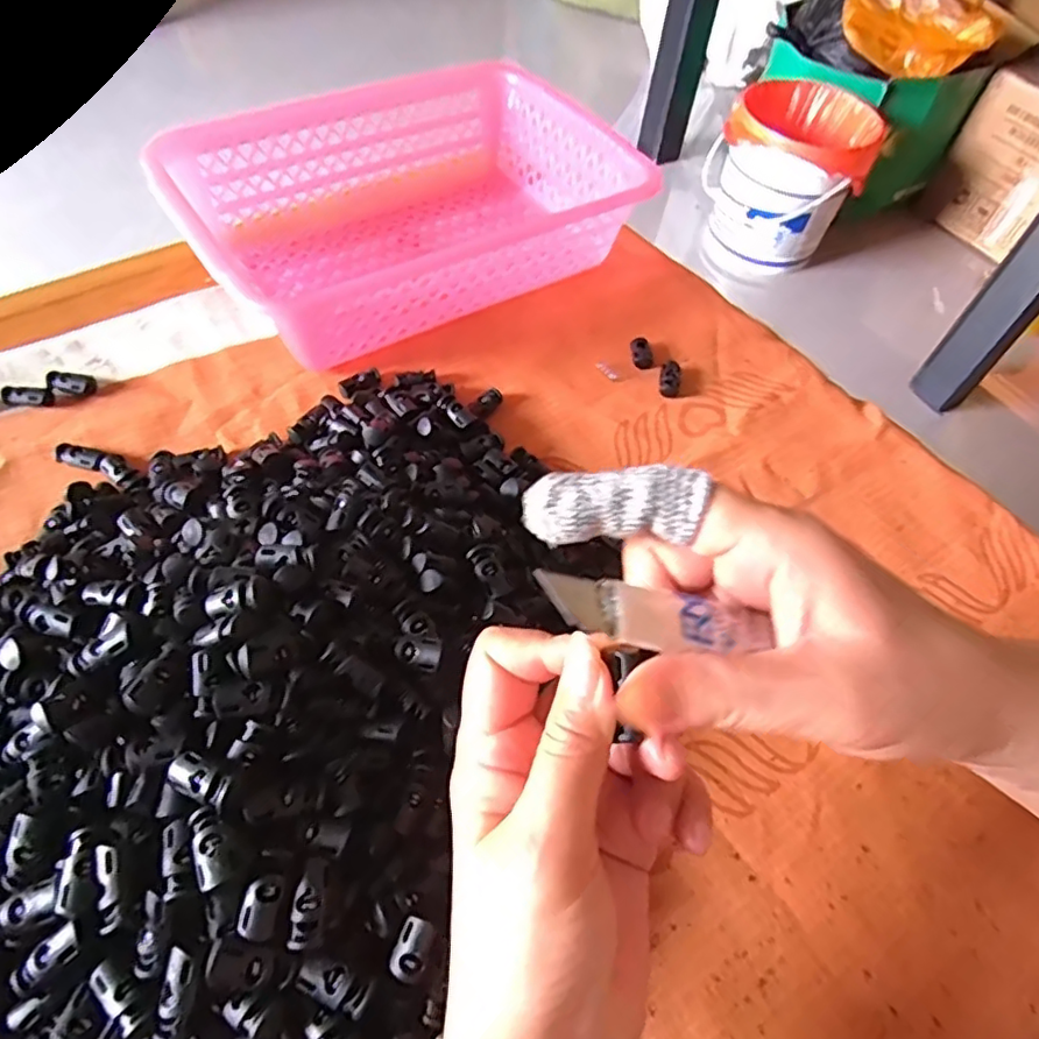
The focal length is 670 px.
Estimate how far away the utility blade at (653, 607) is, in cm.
19.8
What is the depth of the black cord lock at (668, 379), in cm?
46.2
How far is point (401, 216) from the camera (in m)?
0.452
